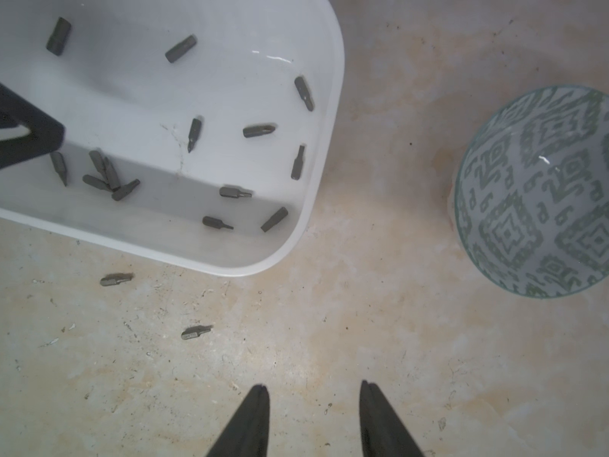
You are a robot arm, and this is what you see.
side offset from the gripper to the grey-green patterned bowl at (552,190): 17.8 centimetres right
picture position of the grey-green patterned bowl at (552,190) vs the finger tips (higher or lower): higher
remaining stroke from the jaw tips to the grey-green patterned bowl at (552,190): 12.8 centimetres
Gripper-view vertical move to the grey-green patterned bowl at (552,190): up
